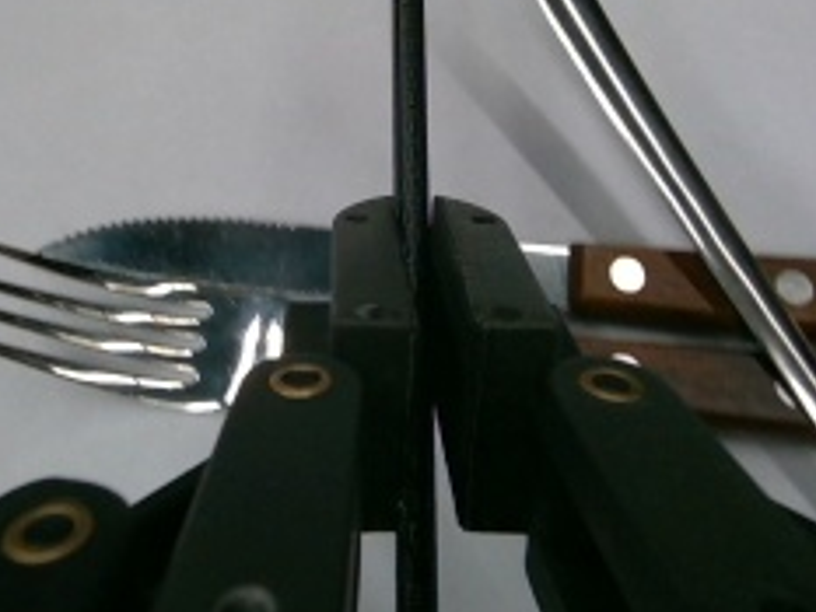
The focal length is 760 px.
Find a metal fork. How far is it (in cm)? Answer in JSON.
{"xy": [169, 337], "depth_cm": 14.5}
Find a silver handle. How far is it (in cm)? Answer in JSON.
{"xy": [569, 5], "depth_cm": 17.3}
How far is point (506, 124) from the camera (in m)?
0.16
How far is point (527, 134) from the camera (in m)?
0.16
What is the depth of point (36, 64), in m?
0.18
